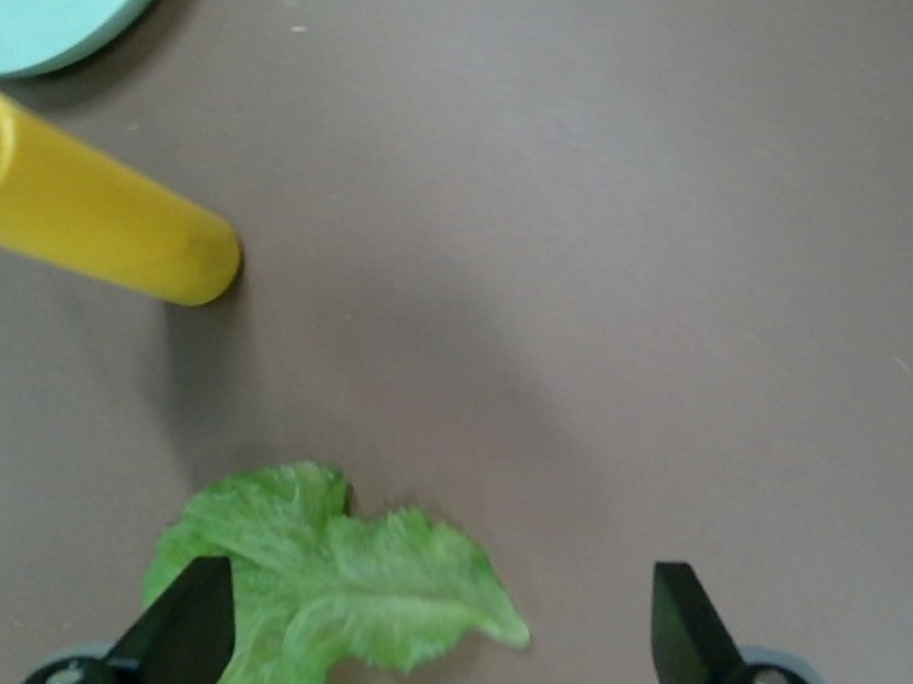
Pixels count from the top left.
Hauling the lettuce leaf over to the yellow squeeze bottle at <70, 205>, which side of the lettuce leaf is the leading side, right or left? Left
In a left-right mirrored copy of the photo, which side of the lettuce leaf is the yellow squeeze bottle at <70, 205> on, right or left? Right
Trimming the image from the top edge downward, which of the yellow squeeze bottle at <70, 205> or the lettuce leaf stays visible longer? The lettuce leaf
